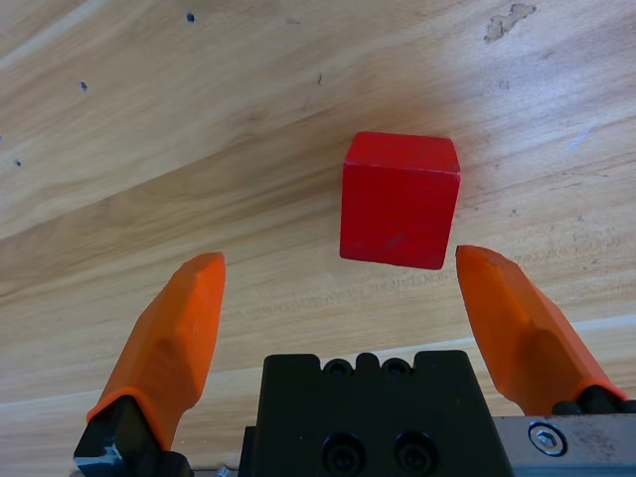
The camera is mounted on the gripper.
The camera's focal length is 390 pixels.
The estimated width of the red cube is 3.9 cm.
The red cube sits 13.6 cm from the camera.
